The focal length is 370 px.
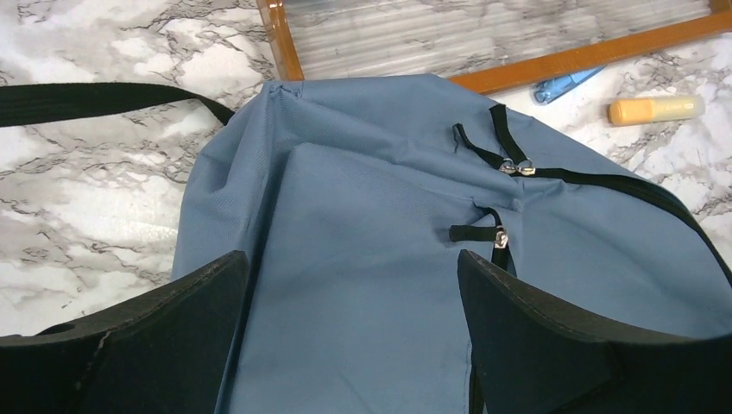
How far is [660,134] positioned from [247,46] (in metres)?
0.415

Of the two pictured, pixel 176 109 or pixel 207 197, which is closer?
pixel 207 197

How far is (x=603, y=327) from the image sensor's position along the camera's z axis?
0.074m

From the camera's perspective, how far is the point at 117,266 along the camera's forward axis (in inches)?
10.29

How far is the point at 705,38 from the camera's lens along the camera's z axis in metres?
0.408

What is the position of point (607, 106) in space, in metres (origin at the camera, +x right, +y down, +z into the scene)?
(0.239, -0.105, 0.372)

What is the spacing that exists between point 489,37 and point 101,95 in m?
0.321

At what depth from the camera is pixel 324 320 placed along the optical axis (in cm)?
22.0

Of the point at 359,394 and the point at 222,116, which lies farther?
the point at 222,116

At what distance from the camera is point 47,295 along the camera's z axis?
0.250 m

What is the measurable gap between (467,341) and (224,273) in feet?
0.608

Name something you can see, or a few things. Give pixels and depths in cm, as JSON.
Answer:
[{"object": "black strap", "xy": [95, 98], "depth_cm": 26.2}]

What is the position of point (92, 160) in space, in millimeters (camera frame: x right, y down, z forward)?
(-195, -35, 260)

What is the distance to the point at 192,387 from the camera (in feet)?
0.329

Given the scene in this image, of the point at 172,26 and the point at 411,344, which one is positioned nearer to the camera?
the point at 411,344

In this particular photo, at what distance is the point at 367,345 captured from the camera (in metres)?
0.227

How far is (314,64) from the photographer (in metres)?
0.301

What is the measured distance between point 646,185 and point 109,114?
0.398 metres
